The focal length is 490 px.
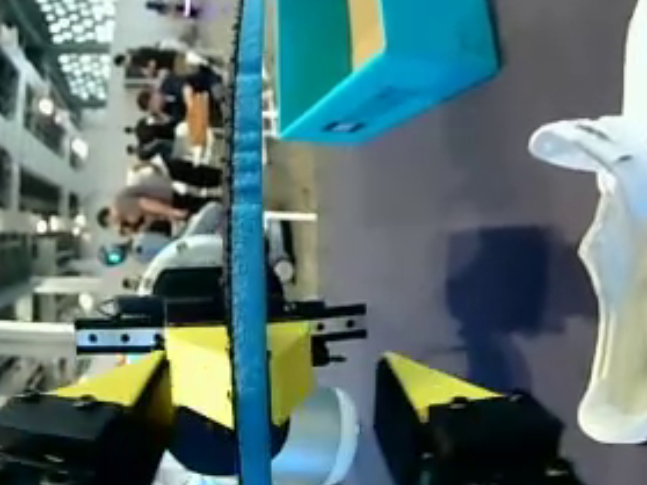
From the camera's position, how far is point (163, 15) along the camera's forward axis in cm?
619.8

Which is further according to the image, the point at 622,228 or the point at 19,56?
the point at 19,56

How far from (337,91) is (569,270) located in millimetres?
308

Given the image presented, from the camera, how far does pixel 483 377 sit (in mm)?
514

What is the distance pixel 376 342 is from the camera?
763mm

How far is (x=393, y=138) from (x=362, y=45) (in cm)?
18.8

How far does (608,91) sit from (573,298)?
0.178 m

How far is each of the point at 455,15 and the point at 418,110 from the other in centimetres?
17.2

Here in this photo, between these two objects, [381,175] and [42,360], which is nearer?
[381,175]

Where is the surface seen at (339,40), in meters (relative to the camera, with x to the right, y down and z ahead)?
(0.033, -0.347, 0.795)

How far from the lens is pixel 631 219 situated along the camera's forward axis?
23.2 cm

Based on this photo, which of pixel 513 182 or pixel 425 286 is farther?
pixel 425 286

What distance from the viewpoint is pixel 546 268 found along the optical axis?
0.425 metres

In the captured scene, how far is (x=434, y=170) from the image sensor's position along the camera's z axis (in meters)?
0.597

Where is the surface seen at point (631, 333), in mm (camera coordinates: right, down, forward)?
(190, 61, 255)

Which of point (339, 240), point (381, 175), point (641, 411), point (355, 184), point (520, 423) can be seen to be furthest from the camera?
point (339, 240)

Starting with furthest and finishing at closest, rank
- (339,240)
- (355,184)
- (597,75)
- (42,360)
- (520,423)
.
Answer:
(42,360), (339,240), (355,184), (597,75), (520,423)

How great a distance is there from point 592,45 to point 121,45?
7226mm

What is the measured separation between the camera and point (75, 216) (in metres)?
6.944

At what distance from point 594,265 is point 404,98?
35.8 cm

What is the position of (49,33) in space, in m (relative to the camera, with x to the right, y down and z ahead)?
(-4.321, -3.228, 6.326)

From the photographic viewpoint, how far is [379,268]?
0.750 meters

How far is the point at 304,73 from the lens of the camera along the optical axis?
0.772 m
